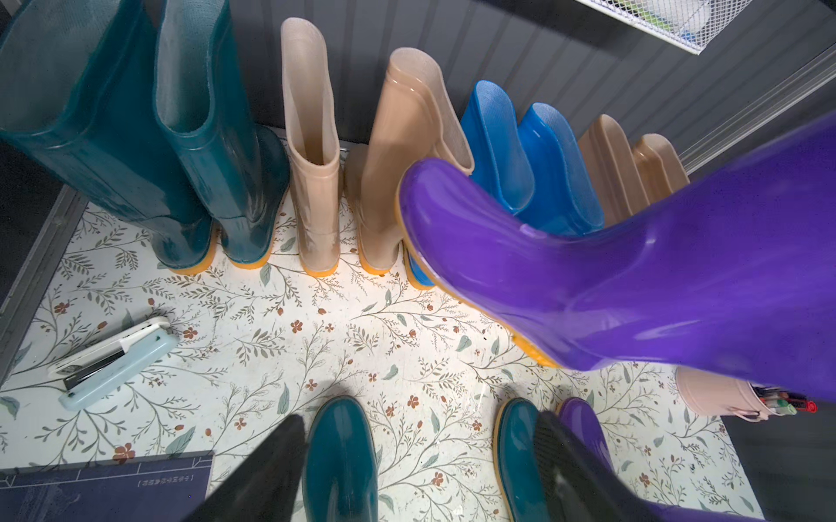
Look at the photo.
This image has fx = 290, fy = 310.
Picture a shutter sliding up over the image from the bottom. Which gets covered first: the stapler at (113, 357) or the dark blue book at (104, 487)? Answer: the dark blue book
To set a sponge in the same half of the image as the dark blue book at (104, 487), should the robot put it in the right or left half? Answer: left
